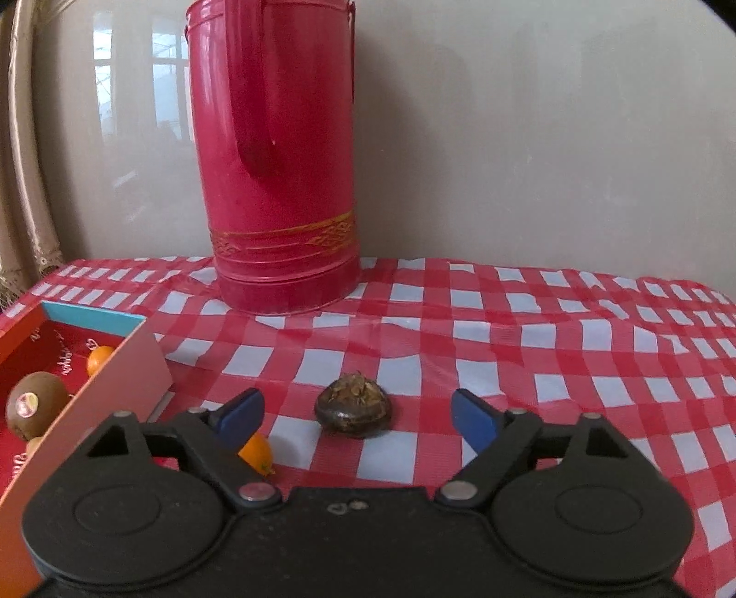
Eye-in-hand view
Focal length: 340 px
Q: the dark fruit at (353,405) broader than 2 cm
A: Yes
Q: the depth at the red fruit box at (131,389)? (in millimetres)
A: Around 176 mm
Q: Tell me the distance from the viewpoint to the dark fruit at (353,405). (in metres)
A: Around 0.179 m
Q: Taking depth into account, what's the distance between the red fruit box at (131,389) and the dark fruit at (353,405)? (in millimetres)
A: Around 140 mm
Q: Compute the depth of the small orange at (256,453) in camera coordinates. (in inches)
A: Around 6.0 in
